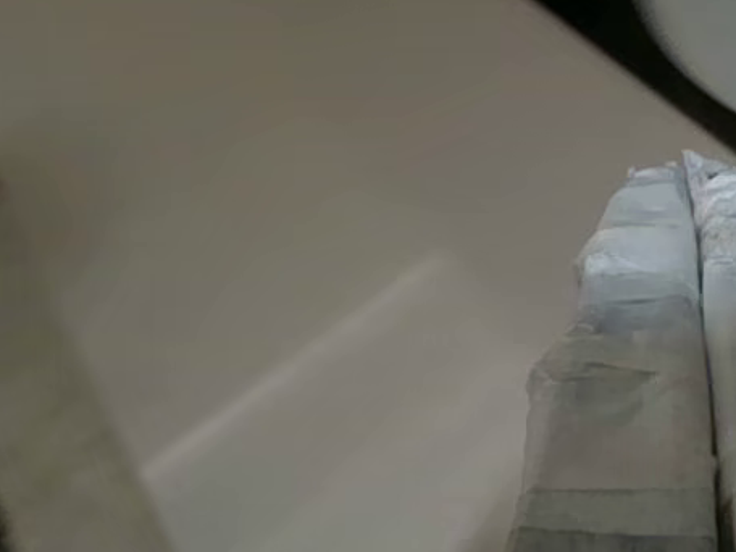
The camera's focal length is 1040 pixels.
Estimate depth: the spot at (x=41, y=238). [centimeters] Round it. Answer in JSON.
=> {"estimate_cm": 57}
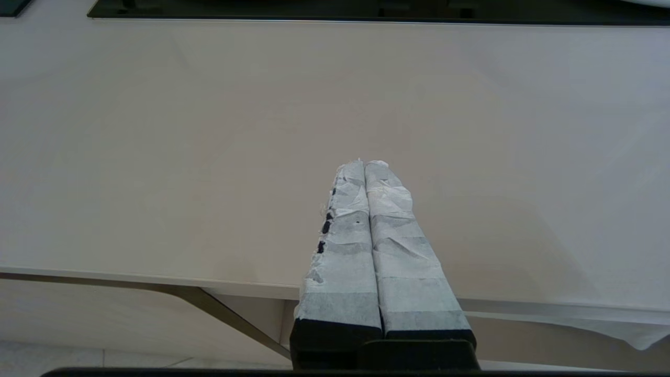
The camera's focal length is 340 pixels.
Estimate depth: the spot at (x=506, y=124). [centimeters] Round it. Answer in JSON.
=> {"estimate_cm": 29}
